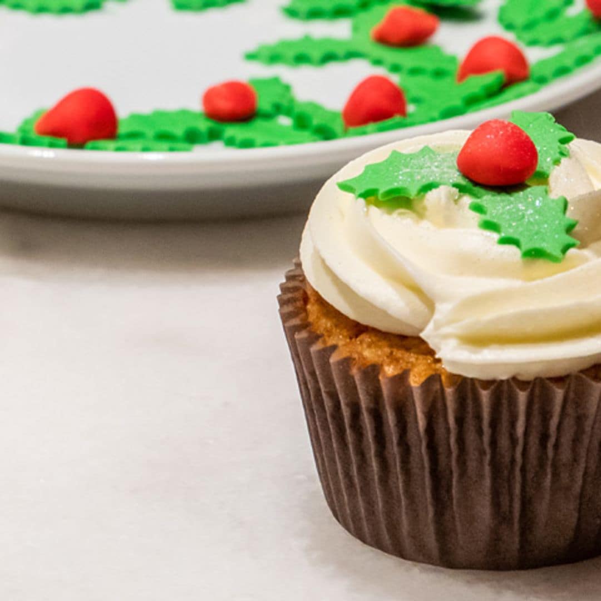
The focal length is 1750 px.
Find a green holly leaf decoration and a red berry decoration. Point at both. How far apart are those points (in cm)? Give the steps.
Green holly leaf decoration: at (408, 176), depth ≈ 26.3 cm
Red berry decoration: at (80, 118), depth ≈ 36.1 cm
Offset in the image plane ≈ 6.5 cm
Depth offset = 36.1 − 26.3 = 9.8 cm
Distance = √(offset in the image plane² + depth offset²) = √(6.5² + 9.8²) = 11.8 cm
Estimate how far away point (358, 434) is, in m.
0.26
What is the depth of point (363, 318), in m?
0.26
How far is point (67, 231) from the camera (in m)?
0.35
